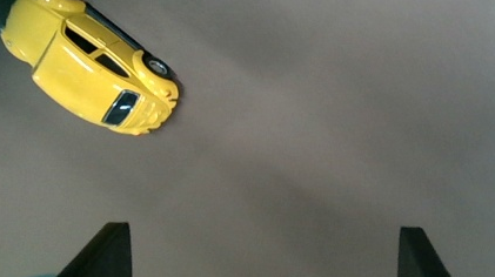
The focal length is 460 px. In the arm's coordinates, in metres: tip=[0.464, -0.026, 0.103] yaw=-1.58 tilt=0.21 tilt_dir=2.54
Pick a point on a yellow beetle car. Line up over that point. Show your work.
Yellow beetle car: at (89, 56)
Going straight down, the gripper lands at: (298, 137)
Offset right in the image ≈ -0.109 m
Offset up in the image ≈ 0.054 m
Image right, in the arm's axes = (cos(yaw), sin(yaw)) = (cos(-1.58), sin(-1.58)) = (-0.009, -1.000)
Image up, in the arm's axes = (-sin(yaw), cos(yaw)) = (1.000, -0.009)
Move = offset right × image right + offset up × image up = -0.109 × (-0.009, -1.000) + 0.054 × (1.000, -0.009) = (0.055, 0.109) m
Target = tip + move = (0.464, -0.026) + (0.055, 0.109) = (0.519, 0.083) m
Distance to move = √(0.055² + 0.109²) = 0.122 m
Lined up before the move (within 0.02 m)? 0.122 ≥ 0.02, so no
